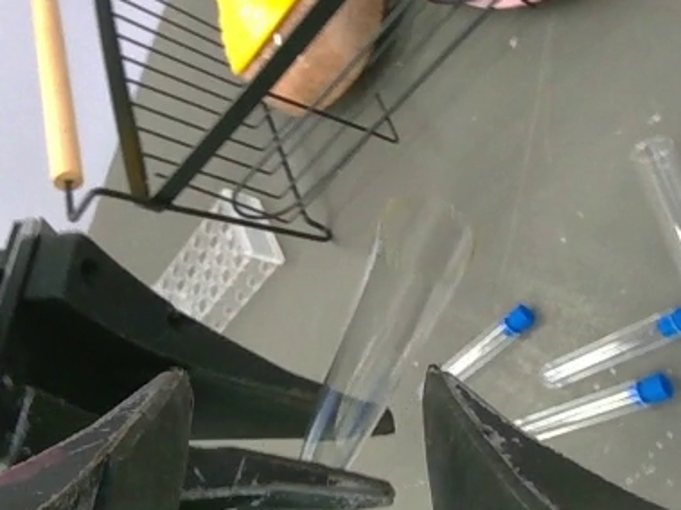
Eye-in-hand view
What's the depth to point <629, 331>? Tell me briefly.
Seen from the camera, point <629, 331> lies at a depth of 35.5cm.
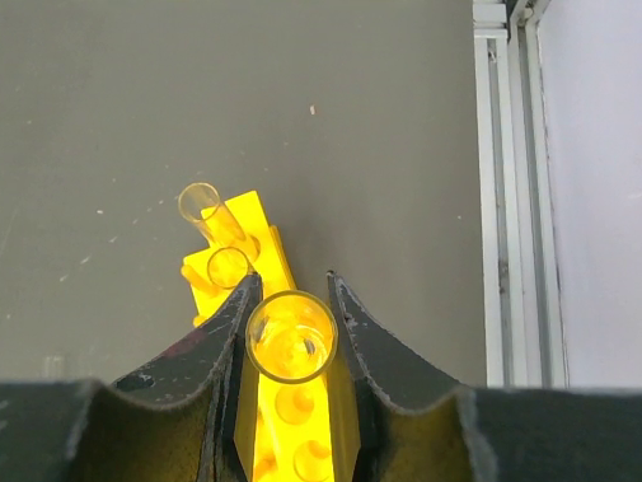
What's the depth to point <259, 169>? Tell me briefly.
Seen from the camera, point <259, 169> lies at a depth of 42.0cm.
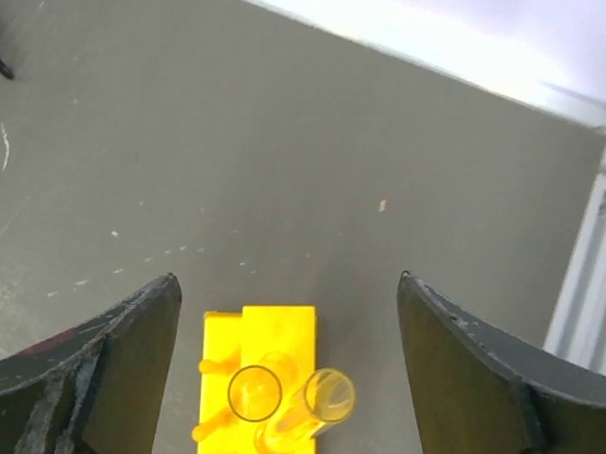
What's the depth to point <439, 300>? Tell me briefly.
Seen from the camera, point <439, 300> lies at a depth of 12.3cm.
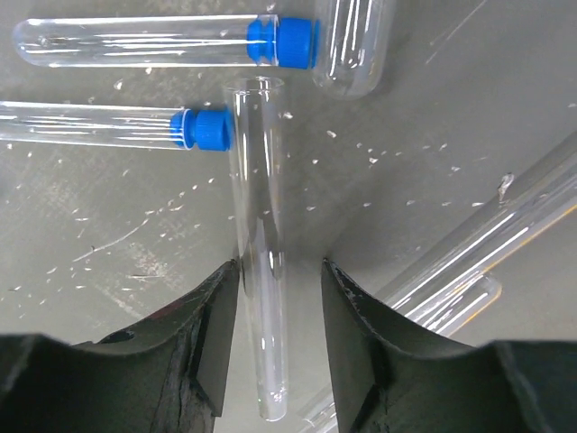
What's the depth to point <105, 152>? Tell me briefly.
Seen from the camera, point <105, 152> lies at a depth of 12.6cm.
